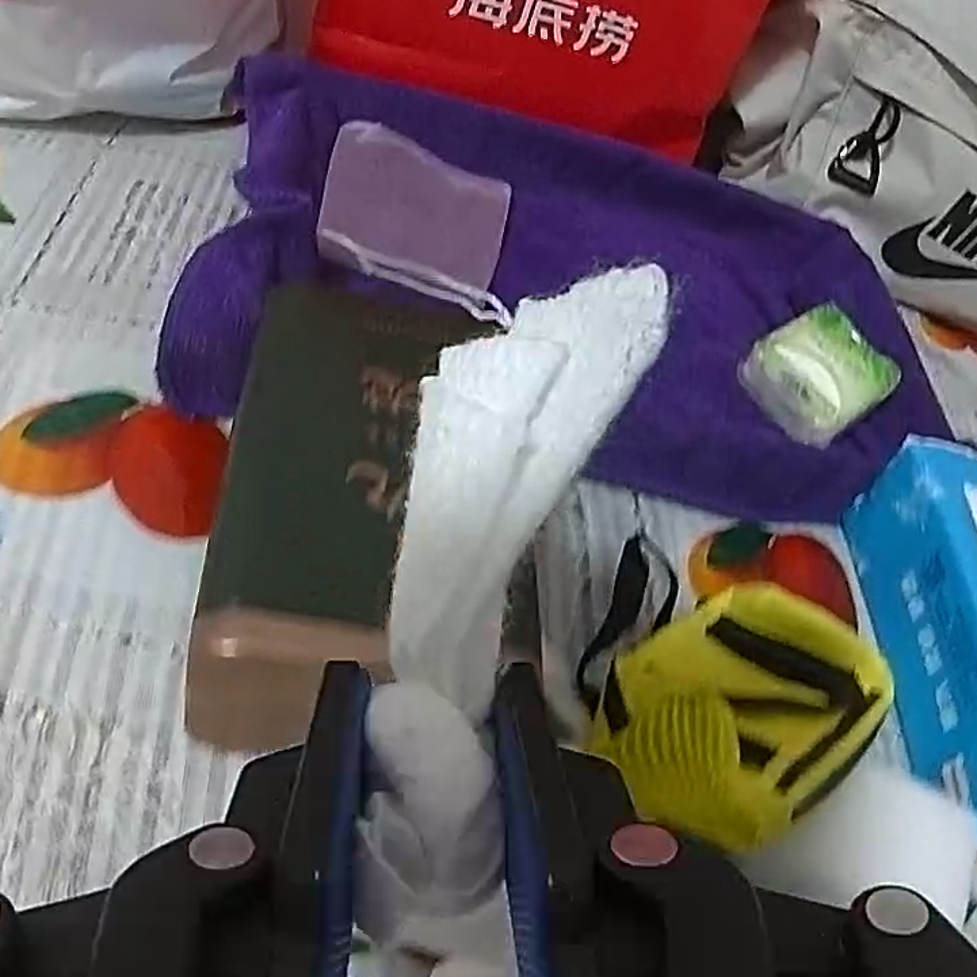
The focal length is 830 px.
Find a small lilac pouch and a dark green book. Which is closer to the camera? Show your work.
Small lilac pouch: at (416, 197), depth ≈ 37.3 cm
Dark green book: at (305, 485), depth ≈ 19.4 cm
Comparison: 19.4 < 37.3
Answer: dark green book
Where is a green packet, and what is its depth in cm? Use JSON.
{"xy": [827, 366], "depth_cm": 35.0}
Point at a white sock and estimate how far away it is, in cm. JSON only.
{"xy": [508, 472], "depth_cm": 12.8}
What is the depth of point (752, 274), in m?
0.438
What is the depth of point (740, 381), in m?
0.366
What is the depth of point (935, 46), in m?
0.381
